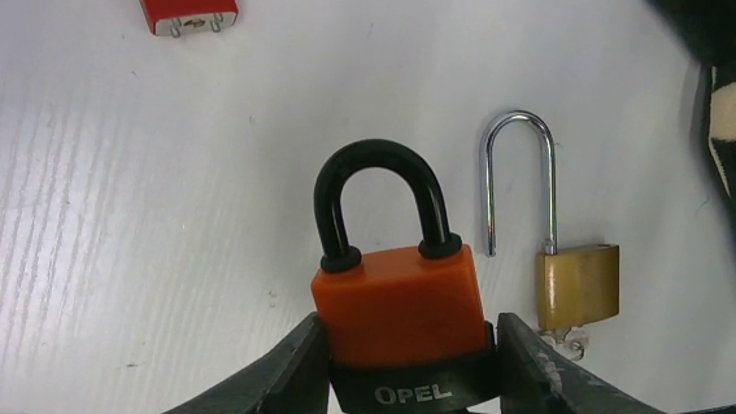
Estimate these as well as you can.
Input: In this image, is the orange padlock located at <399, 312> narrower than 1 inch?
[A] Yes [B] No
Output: B
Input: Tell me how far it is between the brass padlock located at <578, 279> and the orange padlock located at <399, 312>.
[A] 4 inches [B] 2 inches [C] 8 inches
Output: C
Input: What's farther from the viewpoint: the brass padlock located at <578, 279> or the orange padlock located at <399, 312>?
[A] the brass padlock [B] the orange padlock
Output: A
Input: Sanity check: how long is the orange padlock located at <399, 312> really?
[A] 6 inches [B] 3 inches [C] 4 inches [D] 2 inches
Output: B
